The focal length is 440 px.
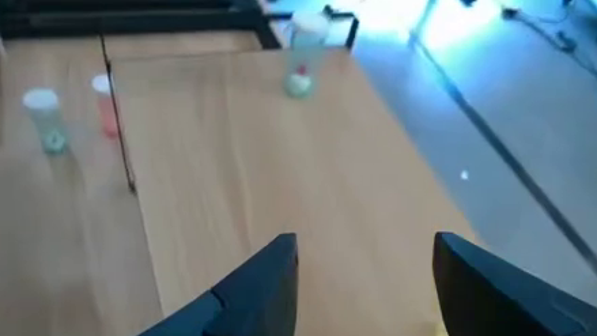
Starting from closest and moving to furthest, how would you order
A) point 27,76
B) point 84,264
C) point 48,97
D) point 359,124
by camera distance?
point 359,124, point 84,264, point 48,97, point 27,76

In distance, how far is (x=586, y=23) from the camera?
9.596 ft

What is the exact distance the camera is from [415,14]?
257.3 centimetres

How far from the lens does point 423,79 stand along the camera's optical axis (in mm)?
2143

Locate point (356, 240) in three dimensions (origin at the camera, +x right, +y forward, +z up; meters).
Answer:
(0.036, 0.264, -0.044)

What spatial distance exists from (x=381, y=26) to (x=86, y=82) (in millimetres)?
2124

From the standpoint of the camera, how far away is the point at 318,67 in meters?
0.37

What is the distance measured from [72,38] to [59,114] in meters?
0.18

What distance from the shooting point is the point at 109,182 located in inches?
17.17

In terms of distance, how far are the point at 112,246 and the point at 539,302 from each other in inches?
15.14

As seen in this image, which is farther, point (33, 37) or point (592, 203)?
point (592, 203)

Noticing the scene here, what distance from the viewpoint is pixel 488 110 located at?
6.780 feet

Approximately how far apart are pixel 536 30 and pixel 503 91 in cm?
85.3

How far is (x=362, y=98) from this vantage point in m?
0.35

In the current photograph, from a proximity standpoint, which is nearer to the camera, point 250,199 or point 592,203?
point 250,199

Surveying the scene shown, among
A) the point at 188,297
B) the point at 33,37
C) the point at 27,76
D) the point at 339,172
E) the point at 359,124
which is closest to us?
the point at 188,297

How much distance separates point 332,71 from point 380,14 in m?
2.31

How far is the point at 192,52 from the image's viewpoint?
59.0cm

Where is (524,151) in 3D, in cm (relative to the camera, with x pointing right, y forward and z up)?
(102.1, 191.1, 7.4)

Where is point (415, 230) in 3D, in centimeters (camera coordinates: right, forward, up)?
(7.5, 27.6, -4.0)

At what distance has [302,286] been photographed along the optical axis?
239 millimetres

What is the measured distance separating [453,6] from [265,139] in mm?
2816

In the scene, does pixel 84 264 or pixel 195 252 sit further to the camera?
pixel 84 264
